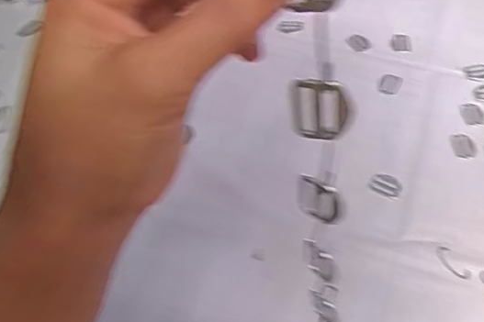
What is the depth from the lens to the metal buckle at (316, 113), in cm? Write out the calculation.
Opposite edges: (320, 79), (321, 140)
Physical size across the view ~ 2.4 cm
Size in the image = sqrt((321 - 320)**2 + (140 - 79)**2) = 61 px
Focal length ~ 520 px
Distance from the camera = focal length * physical size / size in the image = 520 * 2.4 / 61 = 20.5 cm
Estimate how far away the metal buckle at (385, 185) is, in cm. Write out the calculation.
Opposite edges: (371, 179), (401, 191)
Physical size across the view ~ 3.5 cm
Size in the image = sqrt((401 - 371)**2 + (191 - 179)**2) = 32 px
Distance from the camera = focal length * physical size / size in the image = 520 * 3.5 / 32 = 56.9 cm
